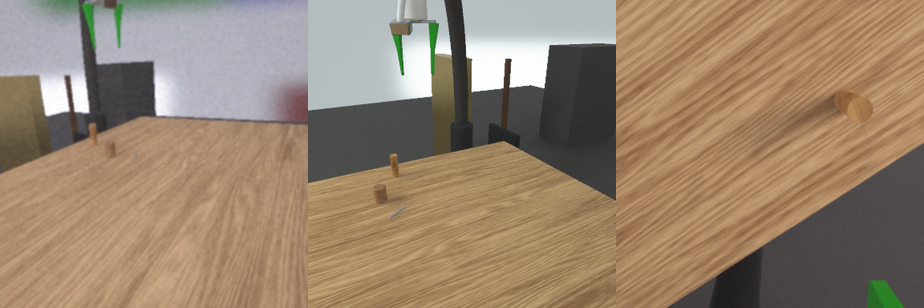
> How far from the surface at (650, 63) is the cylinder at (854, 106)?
0.174 metres.
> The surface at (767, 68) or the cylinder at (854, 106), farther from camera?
The surface at (767, 68).
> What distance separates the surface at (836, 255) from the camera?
1.335 metres.
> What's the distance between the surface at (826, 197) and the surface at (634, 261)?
0.195 metres.
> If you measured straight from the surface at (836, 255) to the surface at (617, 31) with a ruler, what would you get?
1.143 metres.
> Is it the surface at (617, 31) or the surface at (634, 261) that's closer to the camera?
The surface at (617, 31).
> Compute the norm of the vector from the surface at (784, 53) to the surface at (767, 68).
0.019 metres.
